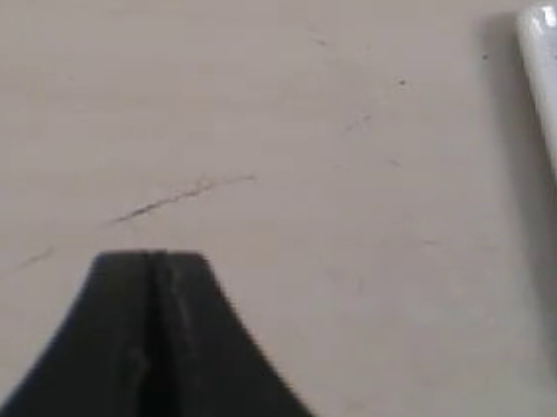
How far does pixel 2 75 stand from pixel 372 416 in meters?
0.223

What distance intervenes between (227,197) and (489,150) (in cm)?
12.2

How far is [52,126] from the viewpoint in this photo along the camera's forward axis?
40.9 cm

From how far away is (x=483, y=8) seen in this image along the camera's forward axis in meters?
0.528

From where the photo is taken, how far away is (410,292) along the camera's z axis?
37.1 centimetres

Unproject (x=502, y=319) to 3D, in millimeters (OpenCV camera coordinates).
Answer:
(78, 38, 369)

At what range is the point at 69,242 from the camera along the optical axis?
36.3 cm

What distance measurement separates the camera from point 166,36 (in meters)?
0.472

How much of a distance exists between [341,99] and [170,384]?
0.369m

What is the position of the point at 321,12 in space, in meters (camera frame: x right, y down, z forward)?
(0.023, -0.102, 0.505)

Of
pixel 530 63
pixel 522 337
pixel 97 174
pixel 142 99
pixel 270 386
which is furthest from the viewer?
pixel 530 63

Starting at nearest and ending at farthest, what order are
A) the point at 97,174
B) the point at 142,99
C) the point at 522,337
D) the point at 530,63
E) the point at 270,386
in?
the point at 270,386
the point at 522,337
the point at 97,174
the point at 142,99
the point at 530,63

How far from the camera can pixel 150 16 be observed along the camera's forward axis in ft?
1.581

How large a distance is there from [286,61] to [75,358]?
0.388 metres

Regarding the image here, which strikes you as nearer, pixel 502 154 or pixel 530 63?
pixel 502 154

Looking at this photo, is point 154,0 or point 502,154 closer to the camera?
point 502,154

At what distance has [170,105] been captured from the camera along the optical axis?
43.2 centimetres

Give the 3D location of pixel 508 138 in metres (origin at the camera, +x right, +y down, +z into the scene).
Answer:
(0.101, -0.032, 0.447)

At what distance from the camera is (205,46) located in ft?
1.538

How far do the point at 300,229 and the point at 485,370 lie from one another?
0.082 m

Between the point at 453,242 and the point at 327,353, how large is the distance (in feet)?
0.258

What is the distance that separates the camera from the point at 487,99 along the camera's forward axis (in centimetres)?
46.6

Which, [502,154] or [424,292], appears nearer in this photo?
[424,292]
